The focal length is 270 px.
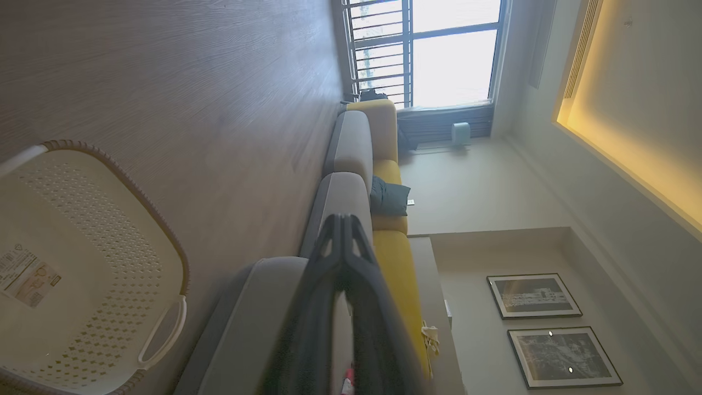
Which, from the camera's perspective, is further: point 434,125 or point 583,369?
point 434,125

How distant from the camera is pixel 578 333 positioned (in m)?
1.807

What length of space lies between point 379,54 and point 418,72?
0.539m

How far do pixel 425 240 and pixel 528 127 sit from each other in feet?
6.720

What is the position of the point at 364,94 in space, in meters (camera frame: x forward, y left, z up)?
(3.197, -0.190, 1.131)

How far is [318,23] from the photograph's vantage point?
2163 mm

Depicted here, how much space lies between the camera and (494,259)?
2383mm

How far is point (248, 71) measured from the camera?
1.010m

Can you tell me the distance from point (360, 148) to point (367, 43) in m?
1.799

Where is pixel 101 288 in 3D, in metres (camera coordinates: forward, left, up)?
(0.427, 0.410, -0.165)

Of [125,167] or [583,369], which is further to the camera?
[583,369]

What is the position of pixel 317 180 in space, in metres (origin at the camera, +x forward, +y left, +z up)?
(1.868, 0.217, 0.064)

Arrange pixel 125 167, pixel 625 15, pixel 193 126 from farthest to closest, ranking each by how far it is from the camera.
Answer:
pixel 625 15 → pixel 193 126 → pixel 125 167

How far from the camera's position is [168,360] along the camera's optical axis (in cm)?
56.9

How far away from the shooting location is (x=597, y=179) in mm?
2182

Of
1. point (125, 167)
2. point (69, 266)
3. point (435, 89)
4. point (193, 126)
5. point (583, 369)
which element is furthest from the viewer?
point (435, 89)

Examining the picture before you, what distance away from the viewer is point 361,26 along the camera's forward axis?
120.76 inches

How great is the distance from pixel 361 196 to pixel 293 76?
2.618 ft

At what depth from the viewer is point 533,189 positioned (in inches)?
105.56

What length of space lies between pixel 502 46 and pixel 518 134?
107.9 cm

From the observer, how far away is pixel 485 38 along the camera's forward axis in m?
3.040

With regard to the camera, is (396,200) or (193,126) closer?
(193,126)

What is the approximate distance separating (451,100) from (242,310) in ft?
11.750
